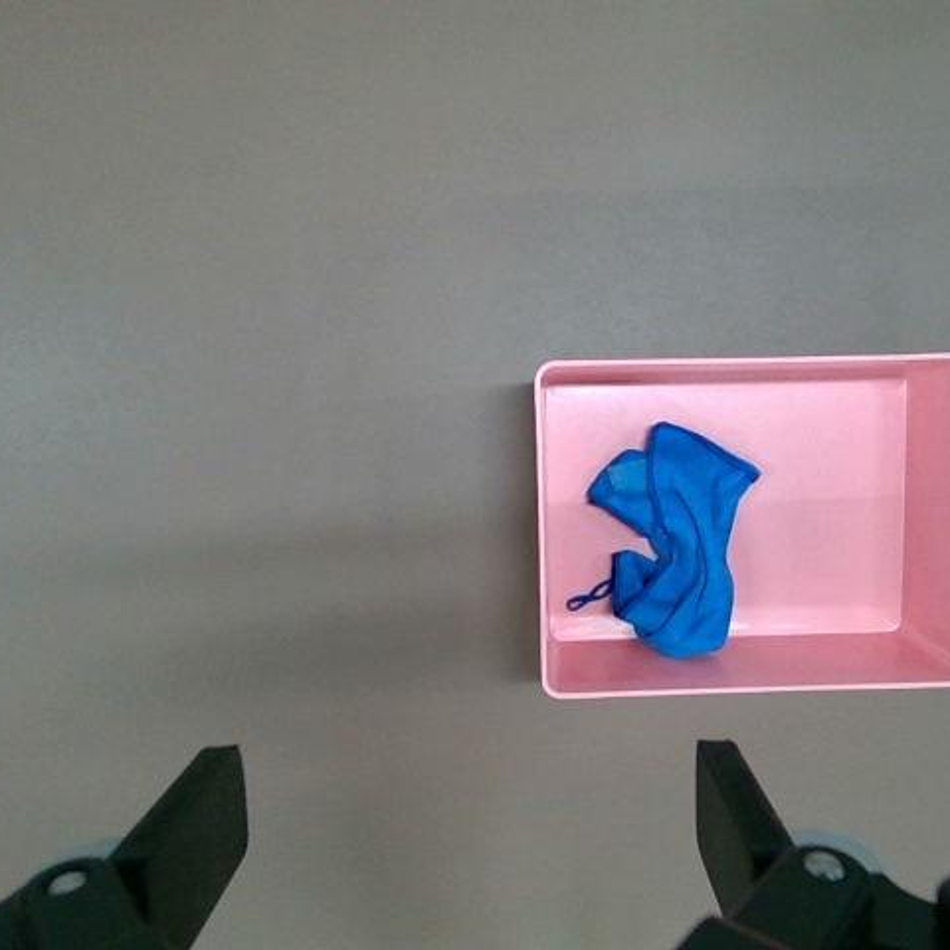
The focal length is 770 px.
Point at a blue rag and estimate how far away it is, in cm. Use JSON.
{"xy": [675, 547], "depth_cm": 61.0}
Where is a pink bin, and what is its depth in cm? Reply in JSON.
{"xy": [834, 497], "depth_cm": 63.5}
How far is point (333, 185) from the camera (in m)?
0.608
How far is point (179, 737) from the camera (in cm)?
65.5
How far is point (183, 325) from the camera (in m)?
0.619
